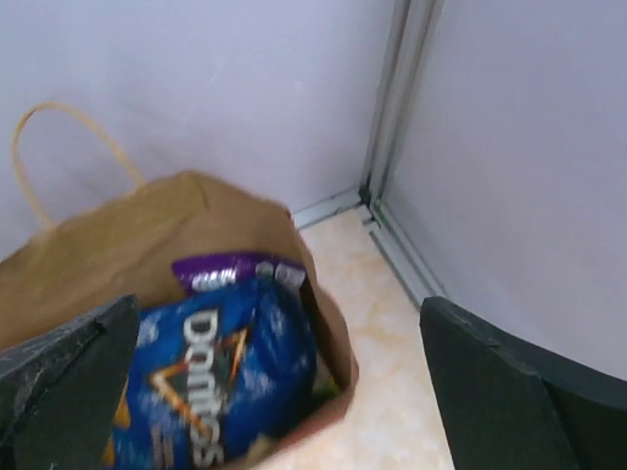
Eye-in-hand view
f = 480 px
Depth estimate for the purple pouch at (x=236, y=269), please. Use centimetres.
Maybe 45.6 cm.

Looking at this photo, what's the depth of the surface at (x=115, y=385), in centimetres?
Looks like 12.6 cm.

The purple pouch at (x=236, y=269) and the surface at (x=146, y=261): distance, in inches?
3.4 in or so.

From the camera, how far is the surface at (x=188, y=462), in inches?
It's about 15.3 in away.

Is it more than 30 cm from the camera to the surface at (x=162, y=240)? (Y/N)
Y

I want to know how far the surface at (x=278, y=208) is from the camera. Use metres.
Roughly 0.379 m from the viewpoint.

